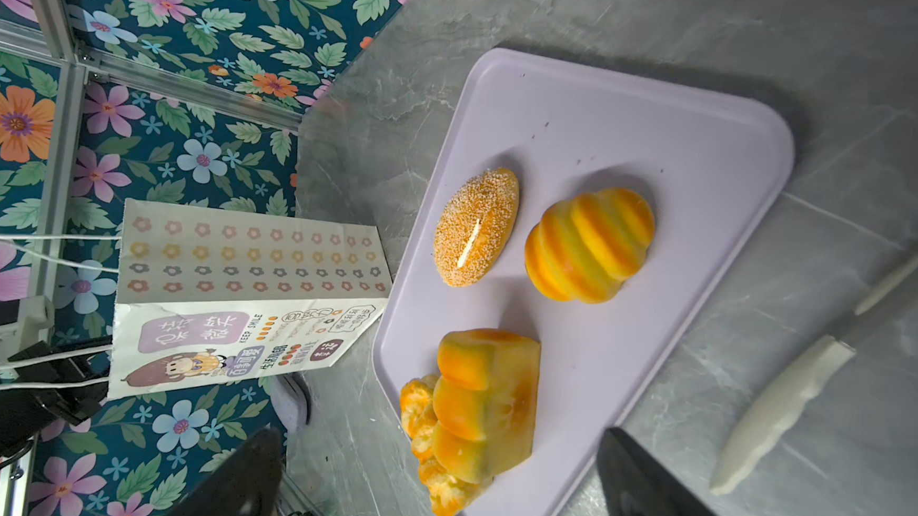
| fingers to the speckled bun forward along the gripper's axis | 8.1 in |
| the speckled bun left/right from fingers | Right 1.6 in |
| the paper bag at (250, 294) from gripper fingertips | 12.3 in |
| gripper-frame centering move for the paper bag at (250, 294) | Left 7.1 in and down 4.4 in |
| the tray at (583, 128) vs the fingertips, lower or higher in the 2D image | Higher |
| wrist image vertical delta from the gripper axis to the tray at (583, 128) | Up 1.5 in |
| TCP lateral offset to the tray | Right 4.5 in |
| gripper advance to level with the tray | 8.5 in |
